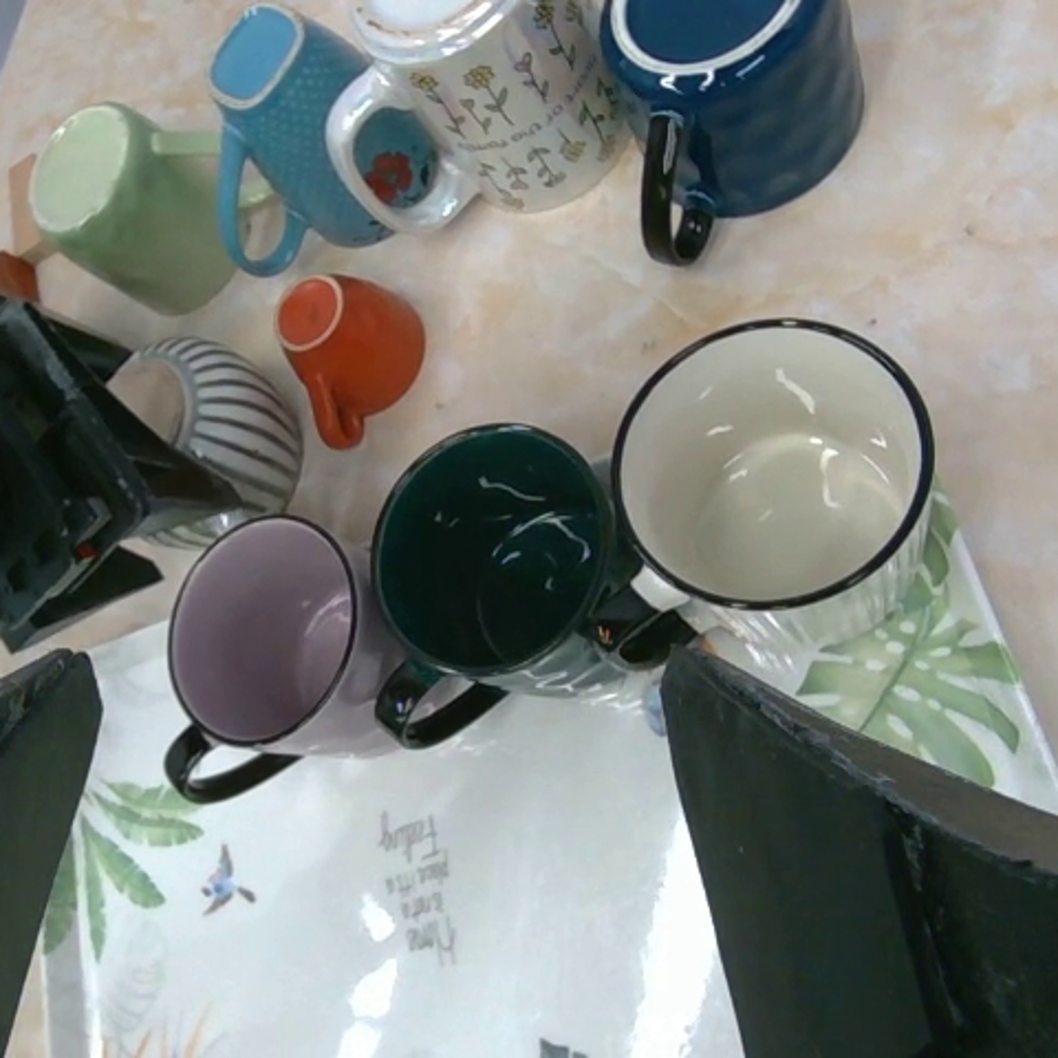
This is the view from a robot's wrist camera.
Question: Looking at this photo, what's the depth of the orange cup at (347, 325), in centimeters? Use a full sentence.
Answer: The orange cup at (347, 325) has a depth from the camera of 42.9 centimeters.

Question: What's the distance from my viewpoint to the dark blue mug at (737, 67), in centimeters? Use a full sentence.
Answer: The distance from the camera to the dark blue mug at (737, 67) is 32.7 centimeters.

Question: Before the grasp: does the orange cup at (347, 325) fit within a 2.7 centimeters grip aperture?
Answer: No

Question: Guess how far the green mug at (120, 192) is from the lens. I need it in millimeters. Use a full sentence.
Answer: Looking through the camera, the green mug at (120, 192) is about 472 millimeters away.

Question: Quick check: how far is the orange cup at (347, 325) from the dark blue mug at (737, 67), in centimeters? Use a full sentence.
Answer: The distance separating the orange cup at (347, 325) and the dark blue mug at (737, 67) is roughly 18.6 centimeters.

